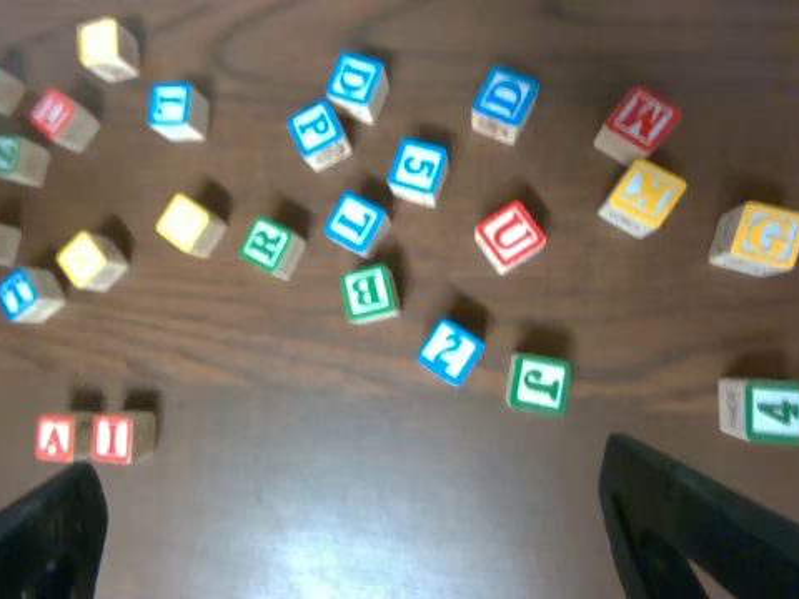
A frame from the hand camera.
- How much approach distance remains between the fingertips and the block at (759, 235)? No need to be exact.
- Around 20cm forward.
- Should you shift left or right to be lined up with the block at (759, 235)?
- Going by the photo, right.
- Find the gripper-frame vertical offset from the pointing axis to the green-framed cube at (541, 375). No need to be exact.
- Go 10cm down.
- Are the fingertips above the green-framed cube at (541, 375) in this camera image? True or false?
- False.
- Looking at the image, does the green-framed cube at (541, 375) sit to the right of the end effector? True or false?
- True.
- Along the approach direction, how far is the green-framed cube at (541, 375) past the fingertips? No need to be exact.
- It's 19cm.
